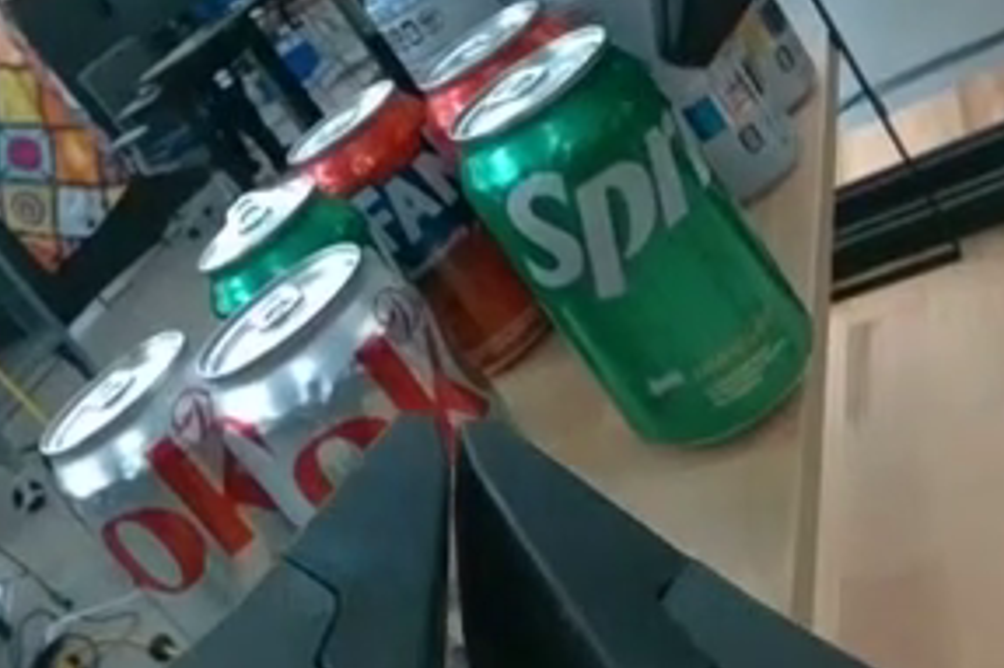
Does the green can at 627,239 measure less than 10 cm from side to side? Yes.
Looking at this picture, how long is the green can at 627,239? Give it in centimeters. 12.7 cm.
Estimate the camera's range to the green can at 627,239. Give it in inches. 12.4 in.
